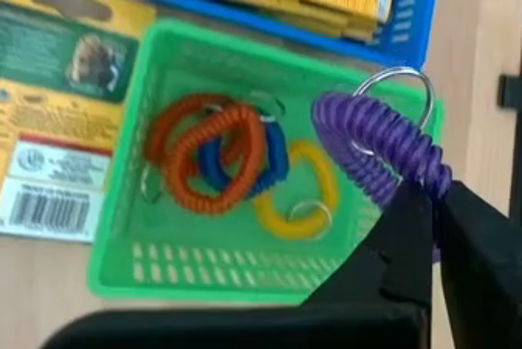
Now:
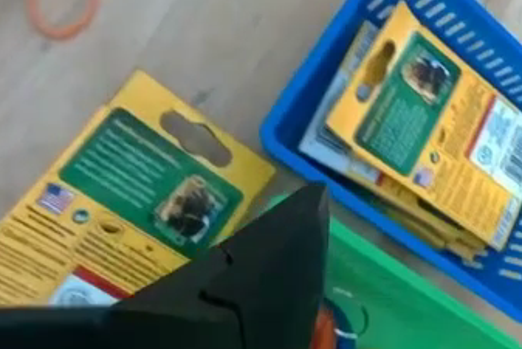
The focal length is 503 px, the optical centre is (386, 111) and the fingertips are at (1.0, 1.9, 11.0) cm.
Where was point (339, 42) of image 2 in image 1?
out of view
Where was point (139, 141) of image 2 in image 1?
[21, 20]
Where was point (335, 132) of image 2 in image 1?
out of view
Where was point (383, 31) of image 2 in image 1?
out of view
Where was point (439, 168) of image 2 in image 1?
out of view
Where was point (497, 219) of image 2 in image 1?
out of view
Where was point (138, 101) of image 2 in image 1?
out of view
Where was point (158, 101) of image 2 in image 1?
out of view
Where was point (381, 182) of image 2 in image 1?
out of view
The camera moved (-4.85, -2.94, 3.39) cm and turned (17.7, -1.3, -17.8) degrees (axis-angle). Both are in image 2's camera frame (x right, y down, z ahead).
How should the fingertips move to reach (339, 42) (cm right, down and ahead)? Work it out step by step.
Match in image 1: out of view, so can't triangulate
Depth by eye: about 22.9 cm
Right of the camera = (x - centre x) * depth / focal length = (339 - 386) * 22.9 / 503 = -2.1 cm
Down from the camera = (y - centre y) * depth / focal length = (42 - 111) * 22.9 / 503 = -3.1 cm
Offset = (right, down, depth) - fingertips = (-2.1, -3.1, 22.9) - (1.0, 1.9, 11.0) = (-3.1, -5.0, 11.9) cm
Would the fingertips close on that exact spot? no
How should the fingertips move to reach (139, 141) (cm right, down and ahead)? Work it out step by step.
Match in image 1: (21, 20)
Lens distortion: small
Without the rotation = (21, 20) rotated by (-17.7, 1.3, 17.8) degrees = (71, 74)
Disparity in x = 71 - 139 = -68 px
Pixels from centre = 71 - 386 = -315 px
Depth = (focal length * move right - pixels from centre * move ahead) / disparity = (503 * (-4.85) - (-315) * 3.39) / (-68) = (-2439.55 - (-1067.85)) / (-68) = -1371.7 / (-68) = 20.2 cm
Right of the camera = (x - centre x) * depth / focal length = (139 - 386) * 20.2 / 503 = -9.9 cm
Down from the camera = (y - centre y) * depth / focal length = (141 - 111) * 20.2 / 503 = 1.2 cm
Offset = (right, down, depth) - fingertips = (-9.9, 1.2, 20.2) - (1.0, 1.9, 11.0) = (-10.9, -0.7, 9.2) cm
Would the fingertips close on that exact spot? no
